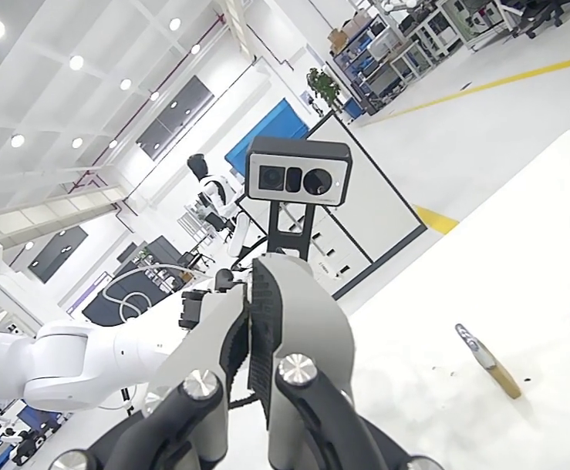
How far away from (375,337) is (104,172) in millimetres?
7172

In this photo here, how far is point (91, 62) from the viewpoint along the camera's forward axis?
16.637 feet

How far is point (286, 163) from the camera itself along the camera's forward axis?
25.6cm

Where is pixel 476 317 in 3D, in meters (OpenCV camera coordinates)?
(0.196, 0.083, 0.387)

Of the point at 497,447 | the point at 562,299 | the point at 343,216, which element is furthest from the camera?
the point at 343,216

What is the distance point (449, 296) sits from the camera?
44.5cm

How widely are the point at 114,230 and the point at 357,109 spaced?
15.634 ft

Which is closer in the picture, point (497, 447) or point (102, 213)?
point (497, 447)

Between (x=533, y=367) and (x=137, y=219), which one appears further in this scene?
(x=137, y=219)

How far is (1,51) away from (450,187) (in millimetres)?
4486

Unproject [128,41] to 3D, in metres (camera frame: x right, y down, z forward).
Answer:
(-2.267, -2.881, 5.446)

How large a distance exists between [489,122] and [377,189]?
145.0 centimetres

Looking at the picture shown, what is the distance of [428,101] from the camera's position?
5.367 metres

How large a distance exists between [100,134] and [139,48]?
1696 mm

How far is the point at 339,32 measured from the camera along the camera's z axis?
5847 millimetres

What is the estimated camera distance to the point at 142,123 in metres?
6.688

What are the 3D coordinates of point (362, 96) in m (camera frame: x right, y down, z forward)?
(1.301, -2.271, 6.560)

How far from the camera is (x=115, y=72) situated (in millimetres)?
5740

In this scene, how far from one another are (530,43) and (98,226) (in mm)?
6214

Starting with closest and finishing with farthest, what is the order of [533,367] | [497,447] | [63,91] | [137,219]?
[497,447], [533,367], [63,91], [137,219]

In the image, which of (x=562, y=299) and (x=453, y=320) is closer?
(x=562, y=299)

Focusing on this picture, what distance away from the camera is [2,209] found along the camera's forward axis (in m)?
5.300

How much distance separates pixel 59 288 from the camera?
5858 millimetres
